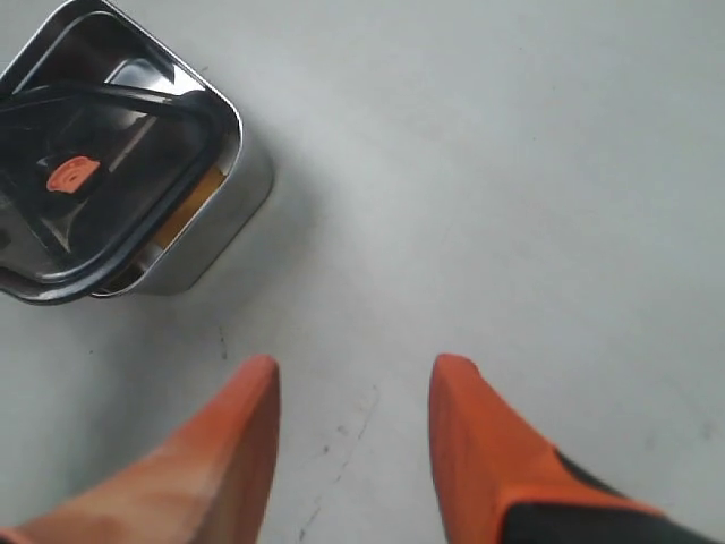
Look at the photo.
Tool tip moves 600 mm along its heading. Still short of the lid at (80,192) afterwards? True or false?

false

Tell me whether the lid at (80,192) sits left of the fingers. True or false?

true

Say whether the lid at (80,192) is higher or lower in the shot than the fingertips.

higher

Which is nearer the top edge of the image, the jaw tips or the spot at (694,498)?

the jaw tips

